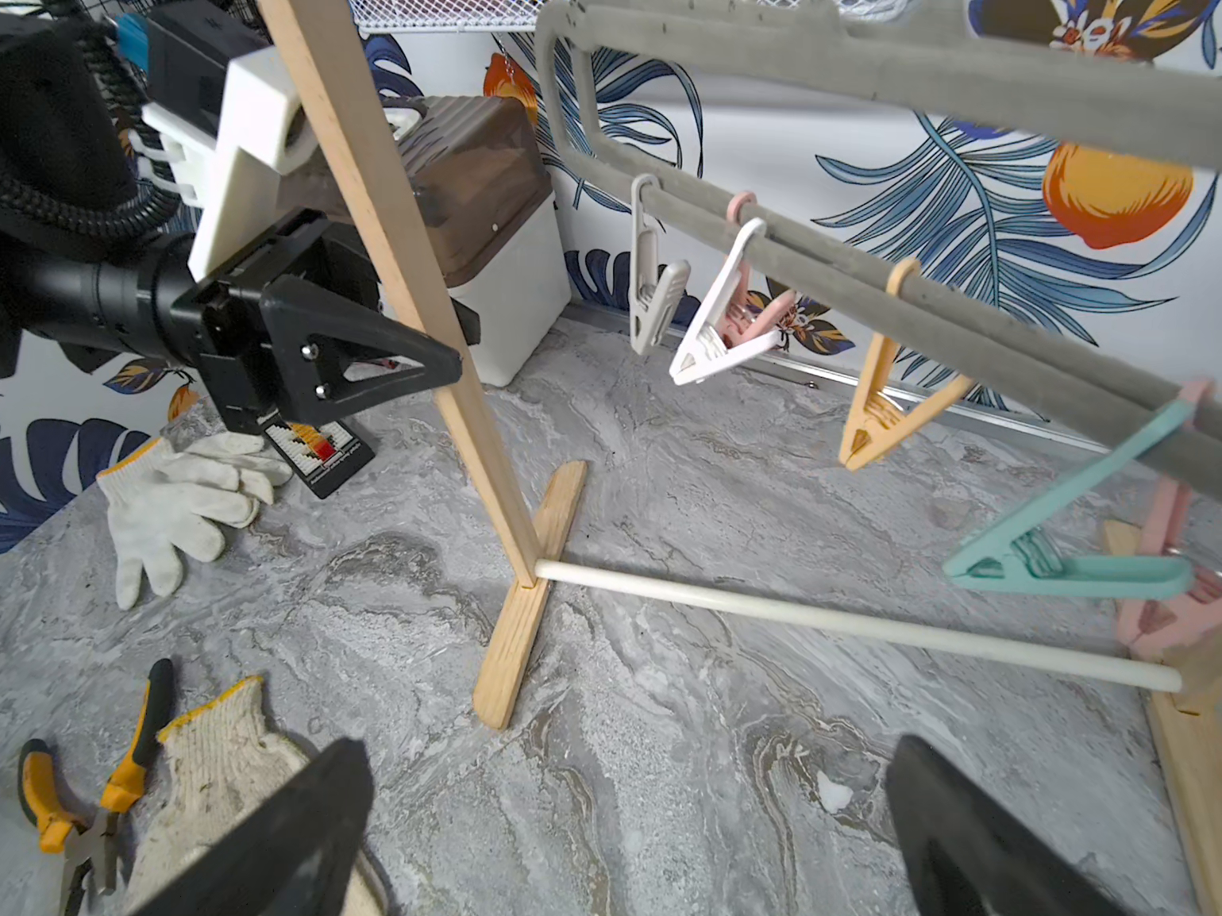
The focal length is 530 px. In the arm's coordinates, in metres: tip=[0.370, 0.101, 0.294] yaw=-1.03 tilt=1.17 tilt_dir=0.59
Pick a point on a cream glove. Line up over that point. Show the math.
Cream glove: at (234, 762)
Going straight down, the gripper lands at: (694, 896)
Offset right in the image ≈ -0.332 m
Offset up in the image ≈ 0.075 m
Image right, in the arm's axes = (cos(yaw), sin(yaw)) = (cos(-1.03), sin(-1.03)) = (0.515, -0.857)
Image up, in the arm's axes = (-sin(yaw), cos(yaw)) = (0.857, 0.515)
Move = offset right * image right + offset up * image up = -0.332 * (0.515, -0.857) + 0.075 * (0.857, 0.515) = (-0.107, 0.323) m
Goal = tip + move = (0.370, 0.101) + (-0.107, 0.323) = (0.263, 0.424) m
Length of the move = sqrt((-0.107)^2 + 0.323^2) = 0.340 m
Lined up before the move (within 0.02 m)? 0.340 >= 0.02, so no
